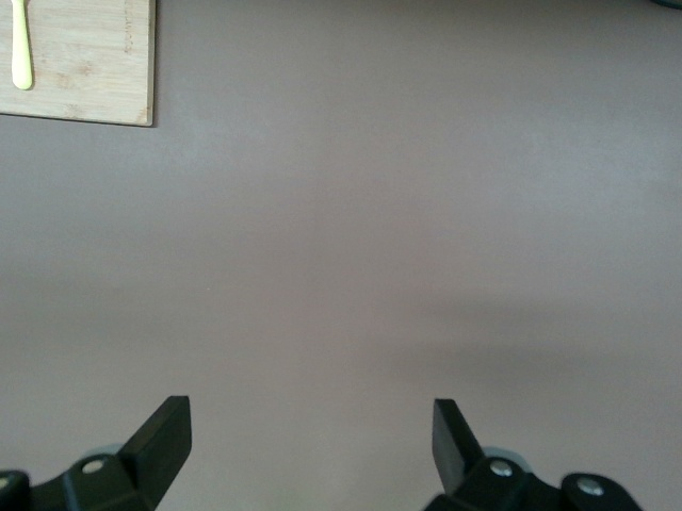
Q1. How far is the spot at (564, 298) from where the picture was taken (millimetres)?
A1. 595 millimetres

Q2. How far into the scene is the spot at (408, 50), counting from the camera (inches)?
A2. 21.3 inches

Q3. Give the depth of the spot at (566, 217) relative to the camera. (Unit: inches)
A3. 22.7 inches

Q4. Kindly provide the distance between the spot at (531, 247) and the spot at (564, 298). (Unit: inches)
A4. 3.6 inches

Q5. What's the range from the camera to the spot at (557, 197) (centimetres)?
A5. 57.2 centimetres

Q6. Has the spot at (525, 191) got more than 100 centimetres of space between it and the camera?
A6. nope

